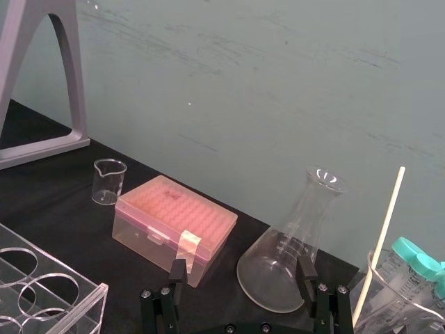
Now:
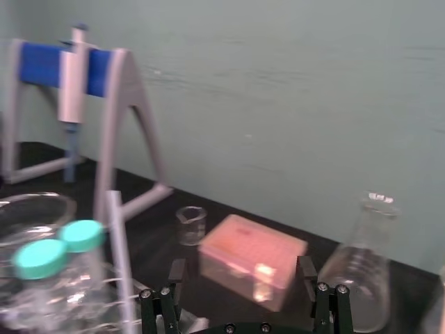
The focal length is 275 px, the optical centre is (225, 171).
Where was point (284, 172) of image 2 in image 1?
[218, 149]
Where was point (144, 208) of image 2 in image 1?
[50, 154]
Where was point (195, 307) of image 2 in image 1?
[98, 273]
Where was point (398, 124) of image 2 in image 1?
[335, 122]
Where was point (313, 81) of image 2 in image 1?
[267, 60]
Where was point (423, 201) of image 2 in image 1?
[340, 198]
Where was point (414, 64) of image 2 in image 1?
[360, 67]
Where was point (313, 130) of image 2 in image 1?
[256, 111]
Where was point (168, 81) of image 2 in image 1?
[107, 21]
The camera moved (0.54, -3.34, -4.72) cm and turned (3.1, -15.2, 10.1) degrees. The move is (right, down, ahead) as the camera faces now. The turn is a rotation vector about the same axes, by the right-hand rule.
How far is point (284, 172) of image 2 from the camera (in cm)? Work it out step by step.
Match in image 1: (218, 149)
Lens distortion: small
Without the rotation = (218, 149) rotated by (-3.1, 15.2, -10.1) degrees = (289, 159)
Parallax in y = 159 - 172 = -13 px
Pixels from centre = 159 - 171 = -12 px
Depth = (focal length * move down - pixels from centre * move ahead) / parallax = (275 * (-3.34) - (-12) * (-4.72)) / (-13) = (-918.5 - 56.64) / (-13) = -975.14 / (-13) = 75.0 cm
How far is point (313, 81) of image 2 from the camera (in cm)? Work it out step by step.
Match in image 1: (267, 60)
Lens distortion: small
Without the rotation = (267, 60) rotated by (-3.1, 15.2, -10.1) degrees = (324, 57)
Parallax in y = 57 - 81 = -24 px
Pixels from centre = 57 - 171 = -114 px
Depth = (focal length * move down - pixels from centre * move ahead) / parallax = (275 * (-3.34) - (-114) * (-4.72)) / (-24) = (-918.5 - 538.08) / (-24) = -1456.58 / (-24) = 60.7 cm
